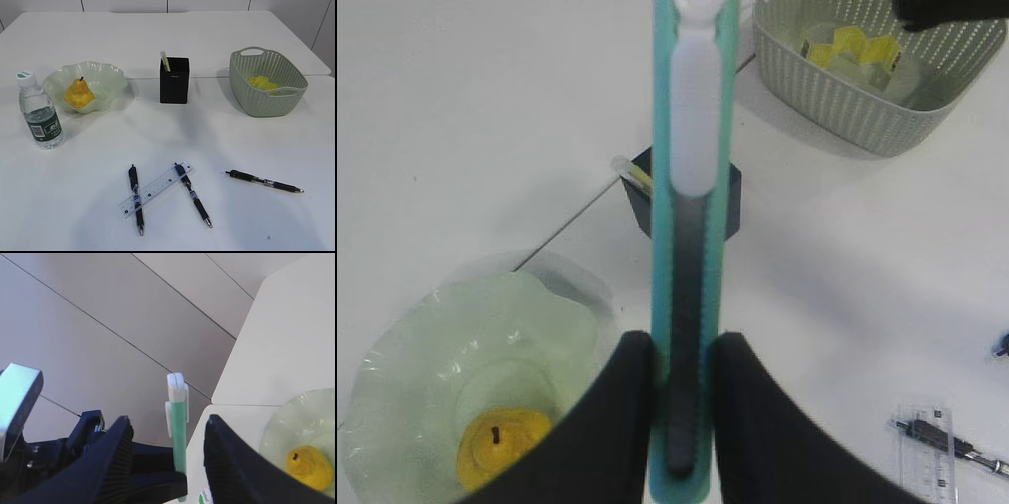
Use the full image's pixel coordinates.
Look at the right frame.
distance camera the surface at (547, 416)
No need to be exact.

454 millimeters

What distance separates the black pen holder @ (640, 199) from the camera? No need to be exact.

428 millimeters

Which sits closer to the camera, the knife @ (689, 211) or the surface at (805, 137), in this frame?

the knife @ (689, 211)

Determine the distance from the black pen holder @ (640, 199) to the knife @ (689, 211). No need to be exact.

333 millimeters

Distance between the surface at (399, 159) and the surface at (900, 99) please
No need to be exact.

553 millimeters

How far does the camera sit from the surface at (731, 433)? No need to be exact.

90 millimeters

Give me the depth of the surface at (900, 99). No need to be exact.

552 millimeters

